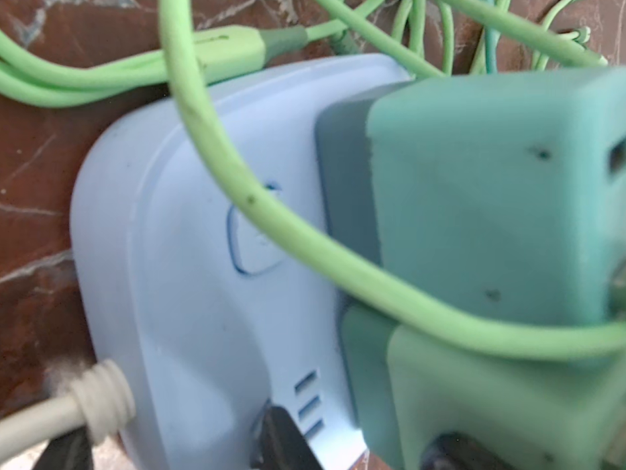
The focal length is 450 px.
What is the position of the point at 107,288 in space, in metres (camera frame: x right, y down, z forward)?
(-0.038, 0.010, 0.080)

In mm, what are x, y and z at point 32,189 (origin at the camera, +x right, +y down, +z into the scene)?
(-57, -8, 81)

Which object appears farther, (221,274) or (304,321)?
(304,321)

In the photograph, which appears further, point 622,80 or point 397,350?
point 397,350

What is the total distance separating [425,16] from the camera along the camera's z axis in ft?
0.622

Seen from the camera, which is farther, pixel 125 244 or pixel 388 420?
pixel 388 420

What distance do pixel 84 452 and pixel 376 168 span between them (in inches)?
2.92

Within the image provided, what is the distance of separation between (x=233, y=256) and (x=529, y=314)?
48 millimetres

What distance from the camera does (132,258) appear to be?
0.242ft

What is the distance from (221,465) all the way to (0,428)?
1.71 inches

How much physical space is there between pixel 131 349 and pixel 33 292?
27mm

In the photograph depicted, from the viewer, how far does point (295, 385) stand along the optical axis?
108 mm

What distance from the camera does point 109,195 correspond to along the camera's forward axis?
0.077 metres

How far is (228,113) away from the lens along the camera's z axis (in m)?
0.084

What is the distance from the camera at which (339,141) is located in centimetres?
9.7

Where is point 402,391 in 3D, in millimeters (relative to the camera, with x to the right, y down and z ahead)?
(16, 29, 105)

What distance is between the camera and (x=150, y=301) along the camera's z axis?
0.252 ft

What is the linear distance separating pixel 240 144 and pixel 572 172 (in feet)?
0.162

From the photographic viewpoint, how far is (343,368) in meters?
0.122

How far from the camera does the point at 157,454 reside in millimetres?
87

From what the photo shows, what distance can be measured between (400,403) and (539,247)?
0.142 ft
